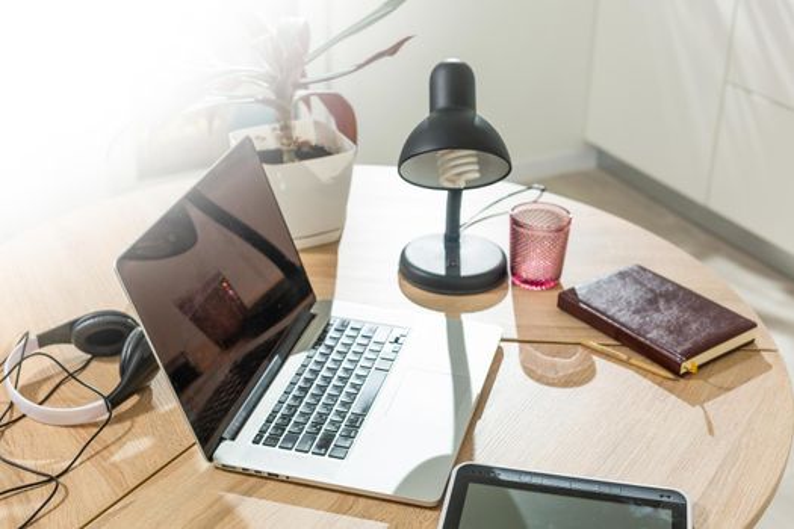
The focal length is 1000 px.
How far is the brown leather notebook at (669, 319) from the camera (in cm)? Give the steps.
Edge pixels: (558, 297), (756, 327)
Real size ~ 24.5 cm
Apparent size = sqrt((756 - 558)**2 + (327 - 297)**2) = 200 px
Distance from the camera = focal length * real size / apparent size = 1000 * 24.5 / 200 = 122.5 cm
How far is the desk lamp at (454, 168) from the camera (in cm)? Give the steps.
Edge pixels: (454, 60), (454, 294)
Real size ~ 29.5 cm
Apparent size = 294 - 60 = 234 px
Distance from the camera = focal length * real size / apparent size = 1000 * 29.5 / 234 = 126.1 cm
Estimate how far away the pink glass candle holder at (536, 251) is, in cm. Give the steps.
Edge pixels: (540, 201), (540, 290)
Real size ~ 11.6 cm
Apparent size = 290 - 201 = 89 px
Distance from the camera = focal length * real size / apparent size = 1000 * 11.6 / 89 = 130.3 cm
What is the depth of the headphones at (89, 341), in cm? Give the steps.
Edge pixels: (9, 397), (152, 351)
Real size ~ 17.3 cm
Apparent size = sqrt((152 - 9)**2 + (397 - 351)**2) = 150 px
Distance from the camera = focal length * real size / apparent size = 1000 * 17.3 / 150 = 115.3 cm
